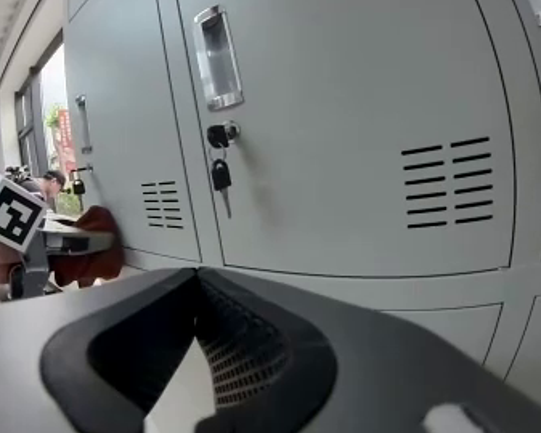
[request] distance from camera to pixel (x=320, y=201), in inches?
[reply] 8.2 inches
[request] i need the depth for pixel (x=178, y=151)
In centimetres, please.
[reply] 24.8 centimetres
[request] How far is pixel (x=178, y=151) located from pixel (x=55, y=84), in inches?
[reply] 114.5 inches
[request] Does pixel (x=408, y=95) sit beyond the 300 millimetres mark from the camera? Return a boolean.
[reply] false
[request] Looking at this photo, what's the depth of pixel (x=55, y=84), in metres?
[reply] 1.663 metres
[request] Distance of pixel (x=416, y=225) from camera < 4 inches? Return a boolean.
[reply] false
